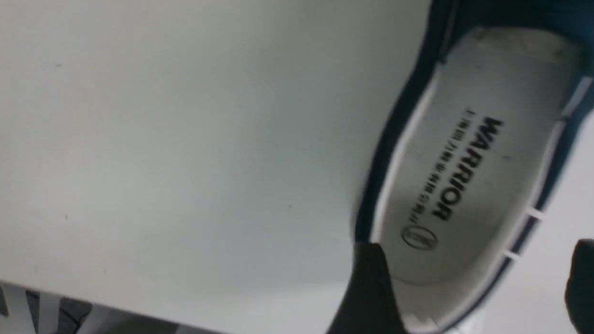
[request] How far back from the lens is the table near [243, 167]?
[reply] About 9.3in
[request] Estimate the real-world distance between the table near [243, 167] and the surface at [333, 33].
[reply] About 3.3in
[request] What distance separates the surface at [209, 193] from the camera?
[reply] About 9.6in
